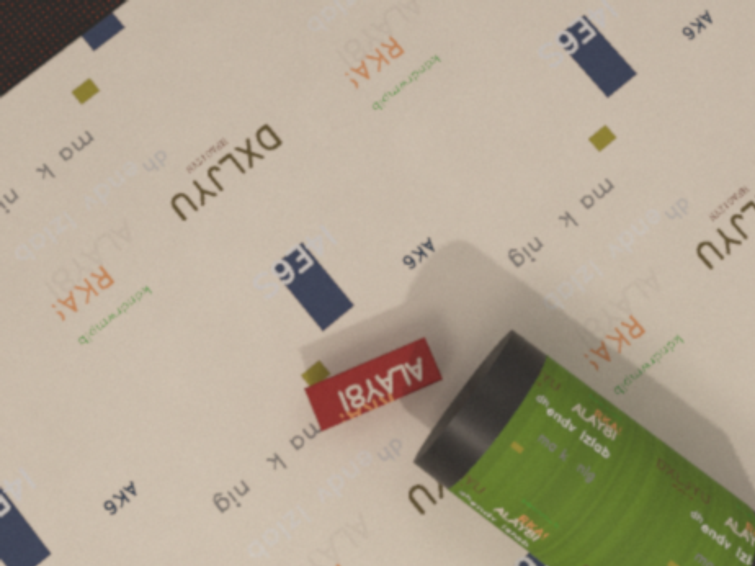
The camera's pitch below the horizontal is 81°.
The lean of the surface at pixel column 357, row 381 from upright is 90°.
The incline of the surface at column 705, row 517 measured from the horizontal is 31°.
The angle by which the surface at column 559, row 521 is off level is 28°.
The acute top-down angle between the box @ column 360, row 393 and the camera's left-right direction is 23°.
